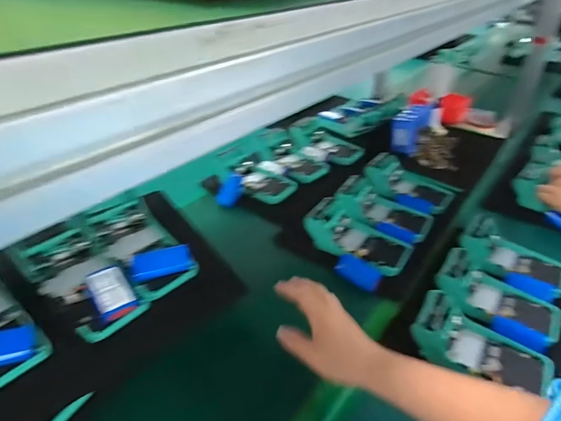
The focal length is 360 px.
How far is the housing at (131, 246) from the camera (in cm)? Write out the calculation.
Opposite edges: (92, 209), (170, 292)
Real span ≈ 15.6 cm
Span in the image = √((170 − 92)² + (292 − 209)²) = 114 px
Distance from the camera = focal length × real span ÷ span in the image = 360 × 15.6 ÷ 114 = 49.3 cm
